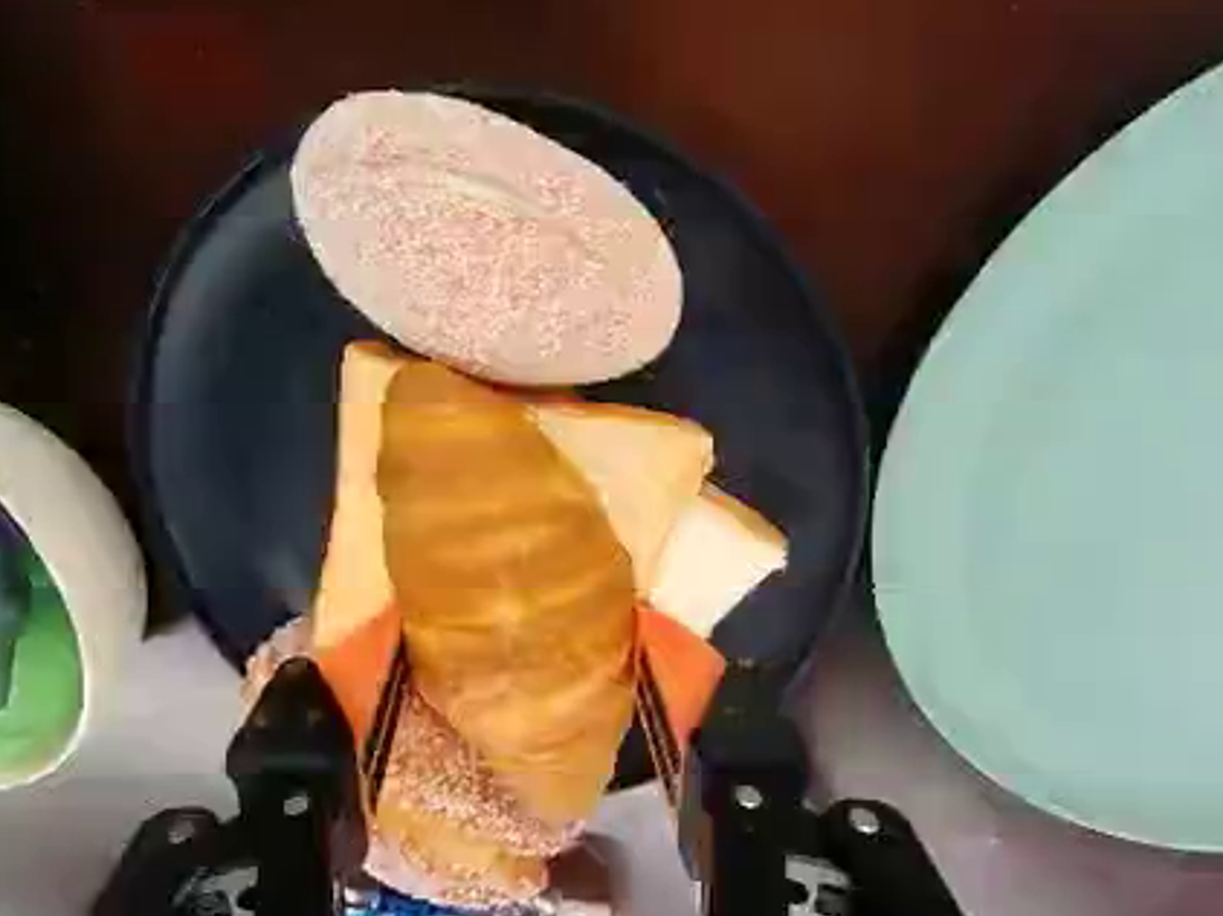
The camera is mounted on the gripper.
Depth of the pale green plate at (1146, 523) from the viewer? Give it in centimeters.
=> The pale green plate at (1146, 523) has a depth from the camera of 20.9 centimeters.
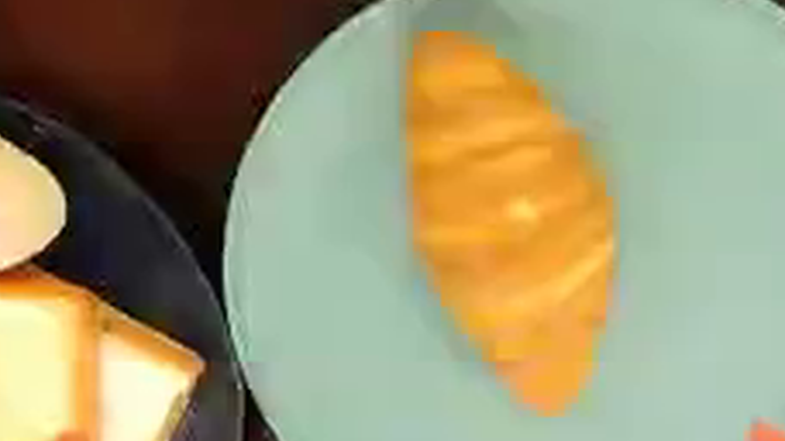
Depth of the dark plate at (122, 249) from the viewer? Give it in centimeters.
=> The dark plate at (122, 249) has a depth from the camera of 34.1 centimeters.
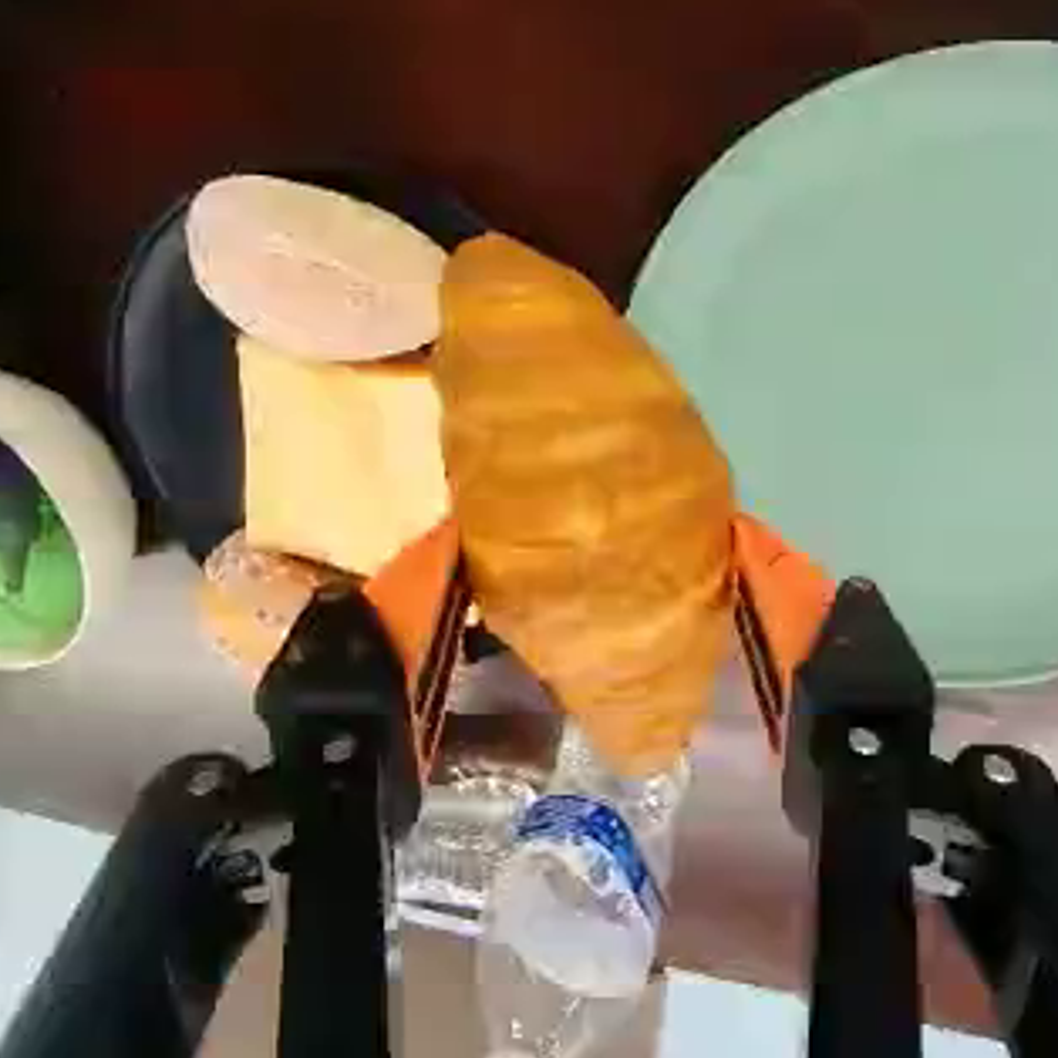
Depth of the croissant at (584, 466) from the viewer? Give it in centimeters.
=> The croissant at (584, 466) has a depth from the camera of 16.5 centimeters.
